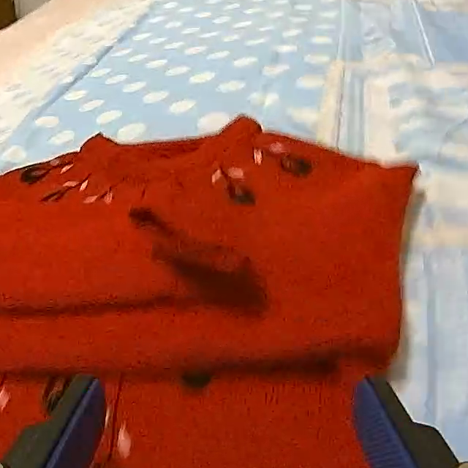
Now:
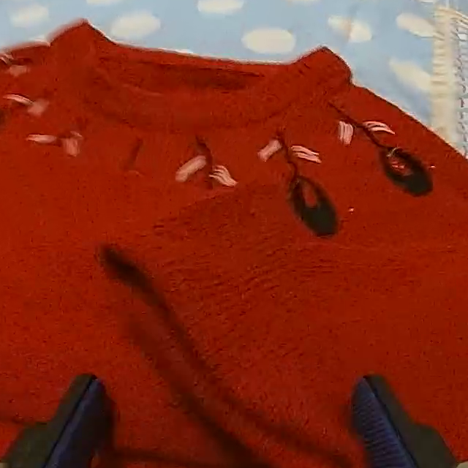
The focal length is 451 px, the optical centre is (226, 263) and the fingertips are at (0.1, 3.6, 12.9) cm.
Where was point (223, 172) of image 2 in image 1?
[190, 192]
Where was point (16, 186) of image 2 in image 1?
[81, 218]
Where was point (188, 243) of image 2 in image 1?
[175, 225]
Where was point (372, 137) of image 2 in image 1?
[273, 155]
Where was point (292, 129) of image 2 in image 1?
[228, 162]
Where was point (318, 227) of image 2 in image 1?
[244, 203]
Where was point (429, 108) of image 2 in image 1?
[315, 130]
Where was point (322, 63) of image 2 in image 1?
[242, 125]
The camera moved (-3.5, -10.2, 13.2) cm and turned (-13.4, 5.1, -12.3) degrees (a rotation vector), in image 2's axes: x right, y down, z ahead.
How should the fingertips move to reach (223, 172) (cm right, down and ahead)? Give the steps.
Match in image 1: (190, 192)
Lens distortion: small
With the camera's turn undone = (190, 192) rotated by (13.4, -5.1, 12.3) degrees = (175, 66)
Parallax in y = 66 - 172 = -106 px
Pixels from centre = 66 - 263 = -197 px
Depth = (focal length * move down - pixels from centre * move ahead) / parallax = (451 * (-10.2) - (-197) * 13.2) / (-106) = (-4600.2 - (-2600.4)) / (-106) = -1999.8 / (-106) = 18.9 cm
Right of the camera = (x - centre x) * depth / focal length = (223 - 226) * 18.9 / 451 = -0.1 cm
Down from the camera = (y - centre y) * depth / focal length = (172 - 263) * 18.9 / 451 = -3.8 cm
From the fingertips = (right, down, depth) - fingertips = (-0.1, -3.8, 18.9) - (0.1, 3.6, 12.9) = (-0.2, -7.4, 6.0) cm
Would closing now pinch that exact spot? no
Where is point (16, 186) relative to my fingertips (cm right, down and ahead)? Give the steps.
Match in image 1: (81, 218)
Lens distortion: significant, but it mostly cancels in the depth
With the camera's turn undone = (81, 218) rotated by (13.4, -5.1, 12.3) degrees = (51, 66)
Parallax in y = 66 - 186 = -120 px
Pixels from centre = 66 - 263 = -197 px
Depth = (focal length * move down - pixels from centre * move ahead) / parallax = (451 * (-10.2) - (-197) * 13.2) / (-120) = (-4600.2 - (-2600.4)) / (-120) = -1999.8 / (-120) = 16.7 cm
Right of the camera: about -8.6 cm
Down from the camera: about -3.1 cm
From the fingertips = (right, down, depth) - fingertips = (-8.6, -3.1, 16.7) - (0.1, 3.6, 12.9) = (-8.7, -6.7, 3.8) cm
Would closing now pinch that exact spot? no
